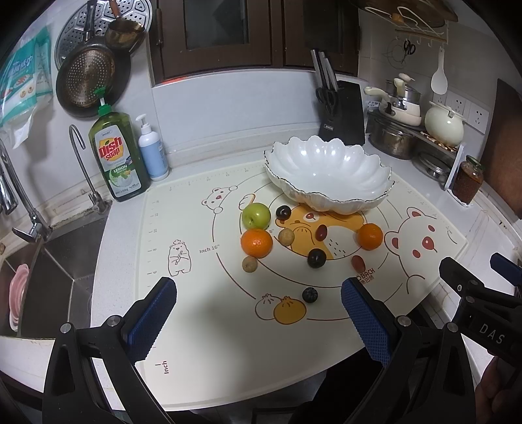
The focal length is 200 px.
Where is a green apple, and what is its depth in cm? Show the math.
Location: (256, 215)
Opposite edges: (240, 216), (270, 216)
Apparent span = 270 - 240 = 30 px
Actual span: about 5.0 cm
Distance from the camera = focal length * actual span / apparent span = 200 * 5.0 / 30 = 33.3 cm
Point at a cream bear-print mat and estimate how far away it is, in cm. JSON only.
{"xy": [212, 310], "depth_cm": 24.6}
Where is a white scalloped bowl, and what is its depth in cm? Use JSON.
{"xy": [330, 173], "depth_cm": 47.3}
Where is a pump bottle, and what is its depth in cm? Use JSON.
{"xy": [152, 153], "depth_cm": 43.7}
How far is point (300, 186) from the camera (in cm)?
42.8
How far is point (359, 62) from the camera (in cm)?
56.1
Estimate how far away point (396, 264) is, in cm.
27.8
